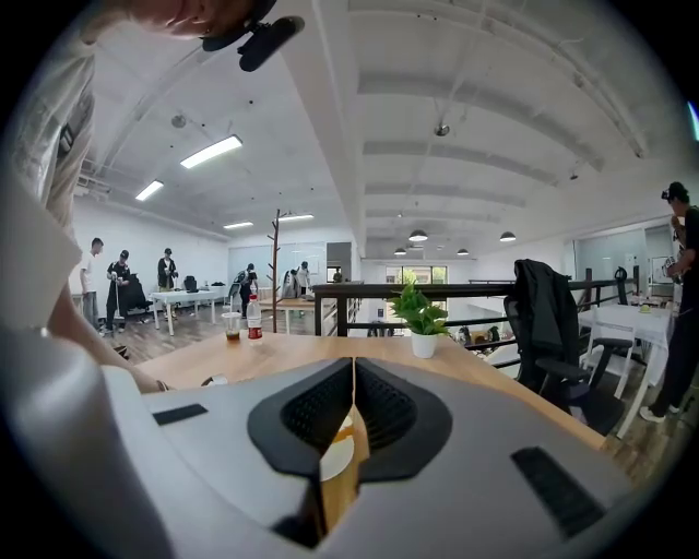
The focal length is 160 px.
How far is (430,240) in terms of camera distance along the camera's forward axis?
22.725 ft

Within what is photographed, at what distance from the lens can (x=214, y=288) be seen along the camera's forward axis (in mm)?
5183

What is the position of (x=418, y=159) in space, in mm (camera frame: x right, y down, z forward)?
(1431, -2582, 3018)

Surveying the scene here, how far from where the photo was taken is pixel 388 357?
59.9cm

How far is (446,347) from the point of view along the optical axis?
639 millimetres

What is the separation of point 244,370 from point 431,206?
6070mm

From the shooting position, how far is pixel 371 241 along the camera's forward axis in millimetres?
7457

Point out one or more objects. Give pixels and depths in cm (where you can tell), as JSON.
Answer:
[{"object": "bottle", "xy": [253, 318], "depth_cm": 63.4}, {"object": "potted plant", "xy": [419, 318], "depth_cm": 56.1}, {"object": "wooden table", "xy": [274, 356], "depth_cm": 58.1}, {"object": "cup", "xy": [232, 324], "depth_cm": 67.2}, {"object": "draped chair", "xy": [545, 318]}]

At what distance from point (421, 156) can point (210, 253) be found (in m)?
7.67

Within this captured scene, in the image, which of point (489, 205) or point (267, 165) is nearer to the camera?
point (267, 165)

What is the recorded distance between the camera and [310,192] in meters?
4.65

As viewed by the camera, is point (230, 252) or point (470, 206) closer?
point (470, 206)

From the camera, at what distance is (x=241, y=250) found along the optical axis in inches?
235.32

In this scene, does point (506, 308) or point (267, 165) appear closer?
point (506, 308)

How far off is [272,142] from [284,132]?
1.229 ft

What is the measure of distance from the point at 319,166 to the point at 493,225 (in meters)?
6.95

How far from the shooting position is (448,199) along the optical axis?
4.39 meters

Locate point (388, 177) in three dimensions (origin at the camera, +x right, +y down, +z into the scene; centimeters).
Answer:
(89.1, -256.5, 377.9)
